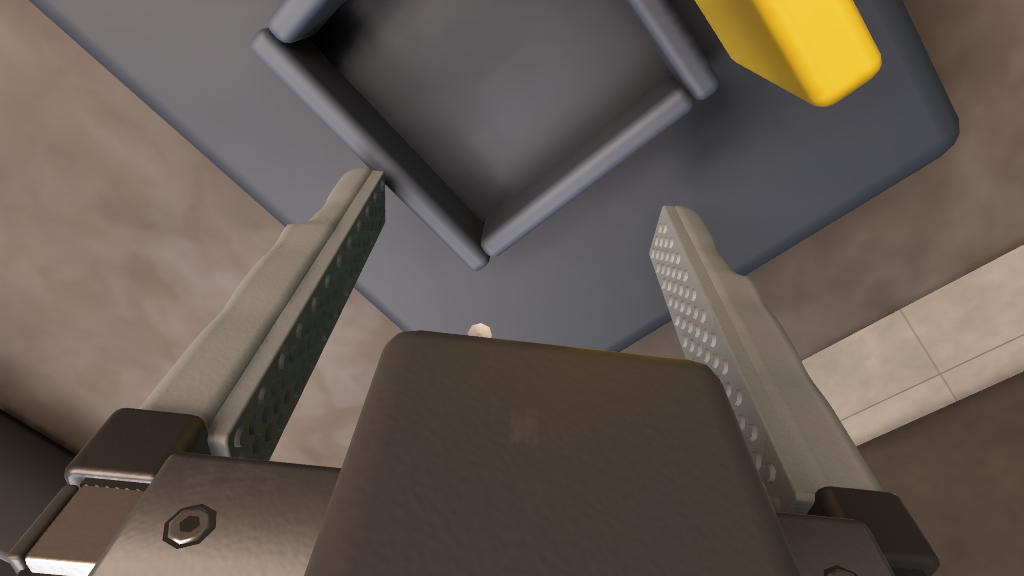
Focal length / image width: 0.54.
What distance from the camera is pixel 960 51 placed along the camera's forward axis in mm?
189

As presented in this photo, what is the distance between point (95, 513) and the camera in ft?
0.210

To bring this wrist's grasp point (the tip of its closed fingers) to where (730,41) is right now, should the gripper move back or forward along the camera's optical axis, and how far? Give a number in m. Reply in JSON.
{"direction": "back", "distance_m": 0.045}

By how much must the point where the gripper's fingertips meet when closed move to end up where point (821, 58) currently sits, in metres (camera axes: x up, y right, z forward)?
(0.014, 0.047, -0.078)

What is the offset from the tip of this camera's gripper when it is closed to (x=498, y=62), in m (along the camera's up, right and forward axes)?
(0.046, -0.007, 0.002)

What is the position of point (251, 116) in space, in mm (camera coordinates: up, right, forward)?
(56, -85, 182)

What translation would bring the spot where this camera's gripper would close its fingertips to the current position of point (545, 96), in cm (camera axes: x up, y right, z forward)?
(3.7, 0.8, 0.6)

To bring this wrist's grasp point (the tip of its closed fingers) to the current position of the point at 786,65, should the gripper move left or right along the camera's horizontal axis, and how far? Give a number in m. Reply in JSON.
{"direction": "right", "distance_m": 0.043}

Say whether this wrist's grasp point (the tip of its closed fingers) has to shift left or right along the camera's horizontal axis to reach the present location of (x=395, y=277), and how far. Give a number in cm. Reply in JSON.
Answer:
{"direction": "left", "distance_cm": 4.7}

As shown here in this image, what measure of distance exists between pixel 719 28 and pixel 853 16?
1.64 inches

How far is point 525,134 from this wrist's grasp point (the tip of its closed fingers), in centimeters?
3.0

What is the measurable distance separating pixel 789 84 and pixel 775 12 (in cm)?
1.7

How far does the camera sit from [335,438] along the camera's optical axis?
11.77 inches

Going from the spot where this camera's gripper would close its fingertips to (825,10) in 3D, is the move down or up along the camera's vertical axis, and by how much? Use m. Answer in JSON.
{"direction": "up", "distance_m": 0.020}

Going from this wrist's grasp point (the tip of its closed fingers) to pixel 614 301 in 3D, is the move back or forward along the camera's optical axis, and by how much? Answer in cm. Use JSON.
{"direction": "forward", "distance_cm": 4.3}

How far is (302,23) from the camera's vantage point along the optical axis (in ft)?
0.483

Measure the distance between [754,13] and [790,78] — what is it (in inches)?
0.54

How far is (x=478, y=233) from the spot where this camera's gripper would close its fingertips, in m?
0.023

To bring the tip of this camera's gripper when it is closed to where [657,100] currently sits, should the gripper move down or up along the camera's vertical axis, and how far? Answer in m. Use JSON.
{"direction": "up", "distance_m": 0.030}

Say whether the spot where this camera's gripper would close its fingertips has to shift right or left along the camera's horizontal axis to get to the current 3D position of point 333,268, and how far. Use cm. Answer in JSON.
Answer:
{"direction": "left", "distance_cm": 4.1}
